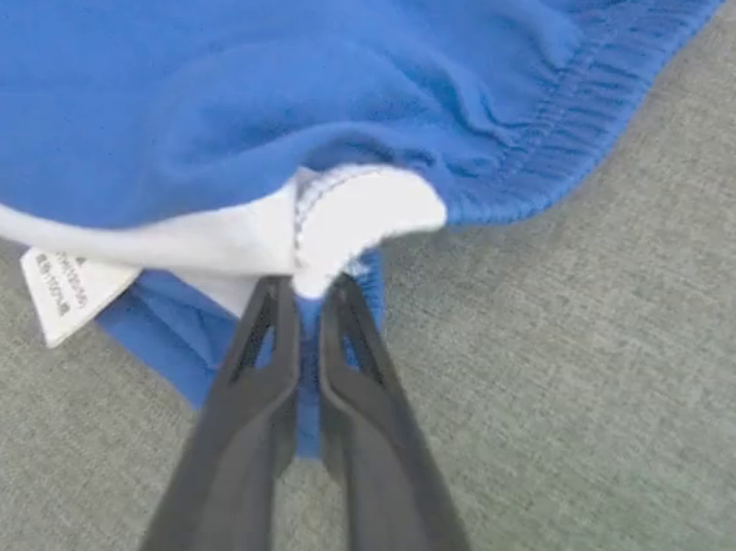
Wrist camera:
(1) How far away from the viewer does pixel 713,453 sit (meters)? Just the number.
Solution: 0.121
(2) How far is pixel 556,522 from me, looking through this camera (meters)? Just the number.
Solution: 0.121
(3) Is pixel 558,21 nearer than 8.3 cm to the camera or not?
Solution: No
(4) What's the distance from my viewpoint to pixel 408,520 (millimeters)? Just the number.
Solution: 66
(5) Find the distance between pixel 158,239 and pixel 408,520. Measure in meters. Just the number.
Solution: 0.070
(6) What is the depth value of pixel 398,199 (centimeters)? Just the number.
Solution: 10.8
